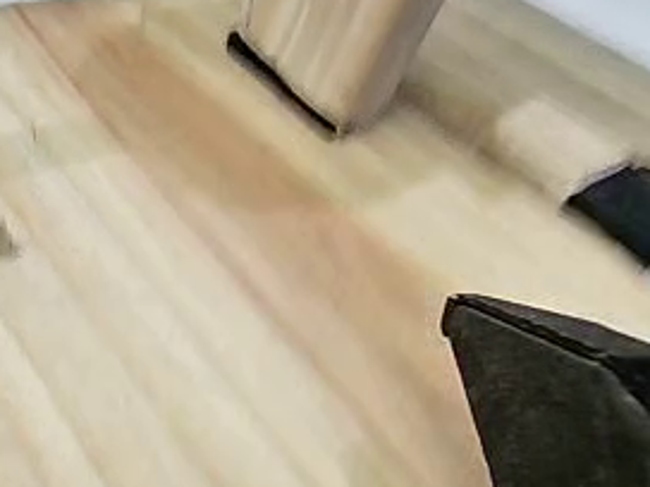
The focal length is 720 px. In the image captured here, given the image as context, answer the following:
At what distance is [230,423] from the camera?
0.339ft

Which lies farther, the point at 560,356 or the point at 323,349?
the point at 323,349

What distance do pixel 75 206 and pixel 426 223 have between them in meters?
0.071

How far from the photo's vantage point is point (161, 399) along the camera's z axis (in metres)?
0.097

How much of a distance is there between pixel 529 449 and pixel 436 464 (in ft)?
0.105

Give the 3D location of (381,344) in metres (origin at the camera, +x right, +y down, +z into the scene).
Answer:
(0.009, 0.017, 0.127)

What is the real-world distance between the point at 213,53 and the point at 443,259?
7.3cm

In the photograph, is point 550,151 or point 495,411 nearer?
point 495,411

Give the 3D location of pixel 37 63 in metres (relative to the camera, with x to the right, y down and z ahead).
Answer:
(-0.059, -0.038, 0.142)

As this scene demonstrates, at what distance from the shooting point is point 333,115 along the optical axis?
165 millimetres

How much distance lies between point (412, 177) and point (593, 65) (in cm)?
10.6

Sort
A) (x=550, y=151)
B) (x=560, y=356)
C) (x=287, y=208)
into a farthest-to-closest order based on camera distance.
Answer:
(x=550, y=151) > (x=287, y=208) > (x=560, y=356)

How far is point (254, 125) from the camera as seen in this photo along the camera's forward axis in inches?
6.22

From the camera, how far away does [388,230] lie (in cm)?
14.9

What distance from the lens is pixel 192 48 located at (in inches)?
6.72

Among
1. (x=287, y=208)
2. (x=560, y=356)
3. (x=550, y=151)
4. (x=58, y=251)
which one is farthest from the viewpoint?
(x=550, y=151)

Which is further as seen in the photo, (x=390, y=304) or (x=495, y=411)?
(x=390, y=304)

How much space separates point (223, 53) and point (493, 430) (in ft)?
0.375

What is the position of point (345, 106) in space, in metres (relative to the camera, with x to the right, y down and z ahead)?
(0.004, -0.030, 0.164)

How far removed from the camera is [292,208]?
143 mm

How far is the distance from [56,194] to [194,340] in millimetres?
37

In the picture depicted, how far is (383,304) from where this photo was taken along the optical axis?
5.26 inches

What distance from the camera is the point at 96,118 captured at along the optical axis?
5.52 inches
